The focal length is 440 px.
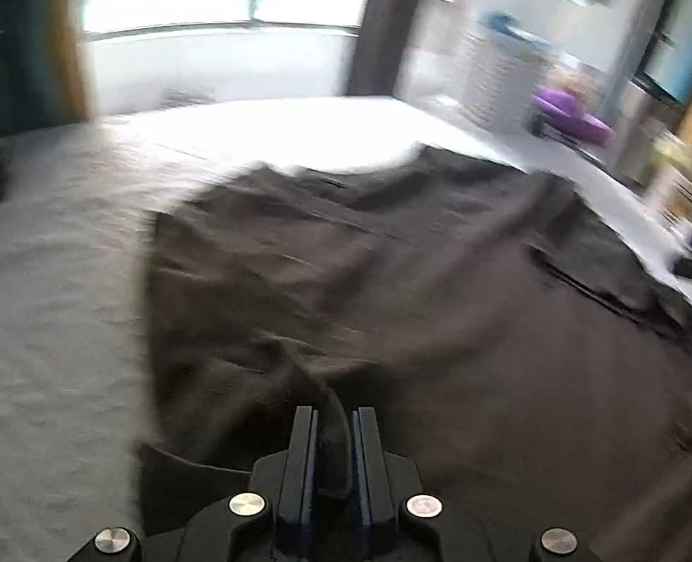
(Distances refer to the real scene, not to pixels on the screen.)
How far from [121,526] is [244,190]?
0.764ft

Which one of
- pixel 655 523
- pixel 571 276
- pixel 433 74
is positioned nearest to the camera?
pixel 655 523

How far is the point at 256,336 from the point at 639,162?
581 millimetres

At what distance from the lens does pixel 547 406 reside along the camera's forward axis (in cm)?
23.8

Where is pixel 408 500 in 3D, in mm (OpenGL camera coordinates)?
(12, -42, -75)

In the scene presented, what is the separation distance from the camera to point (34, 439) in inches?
6.15

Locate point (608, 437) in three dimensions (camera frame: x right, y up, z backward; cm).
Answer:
(17.0, -9.7, -22.9)

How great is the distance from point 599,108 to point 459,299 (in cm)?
55.3

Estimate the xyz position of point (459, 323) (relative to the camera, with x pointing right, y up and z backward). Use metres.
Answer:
(0.072, -0.026, -0.271)

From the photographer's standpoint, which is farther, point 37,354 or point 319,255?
point 319,255

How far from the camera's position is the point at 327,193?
0.328 m

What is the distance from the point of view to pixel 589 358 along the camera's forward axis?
27.5 centimetres

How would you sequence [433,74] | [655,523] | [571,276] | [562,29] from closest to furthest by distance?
[655,523], [571,276], [433,74], [562,29]

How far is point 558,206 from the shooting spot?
0.396m

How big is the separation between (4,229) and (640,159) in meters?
0.722

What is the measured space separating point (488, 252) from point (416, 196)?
0.078 m

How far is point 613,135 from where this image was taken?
22.10 inches

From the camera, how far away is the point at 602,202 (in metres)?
0.470

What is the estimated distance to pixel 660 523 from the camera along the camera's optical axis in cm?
18.6

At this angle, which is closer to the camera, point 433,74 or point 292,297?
point 292,297

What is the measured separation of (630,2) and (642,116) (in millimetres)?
1353

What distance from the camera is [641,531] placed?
0.602 ft

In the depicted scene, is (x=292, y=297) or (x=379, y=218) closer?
(x=292, y=297)
